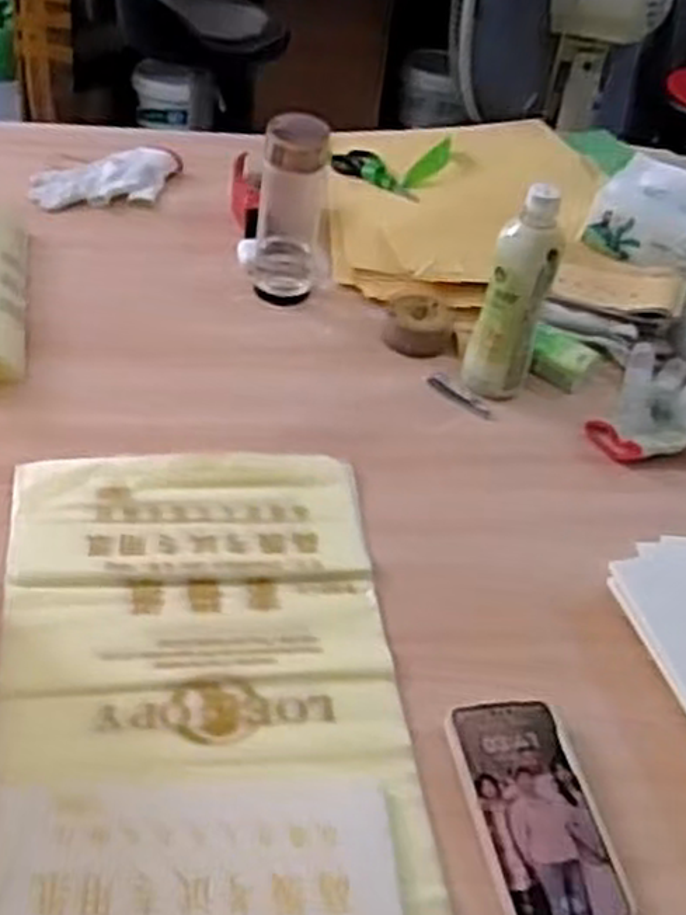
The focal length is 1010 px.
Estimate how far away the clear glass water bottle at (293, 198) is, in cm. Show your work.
Edge pixels: (298, 112), (280, 305)
Real size: about 20.9 cm
Size in pixels = sqrt((298 - 280)^2 + (305 - 112)^2) = 194 px
Depth = focal length * real size / size in pixels = 1010 * 20.9 / 194 = 108.8 cm
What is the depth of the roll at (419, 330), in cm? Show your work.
Edge pixels: (383, 328), (454, 328)
Real size: about 7.7 cm
Size in pixels = 454 - 383 = 71 px
Depth = focal length * real size / size in pixels = 1010 * 7.7 / 71 = 109.5 cm
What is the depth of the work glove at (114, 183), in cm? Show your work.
Edge pixels: (30, 181), (181, 170)
Real size: about 18.9 cm
Size in pixels = sqrt((181 - 30)^2 + (181 - 170)^2) = 151 px
Depth = focal length * real size / size in pixels = 1010 * 18.9 / 151 = 126.4 cm
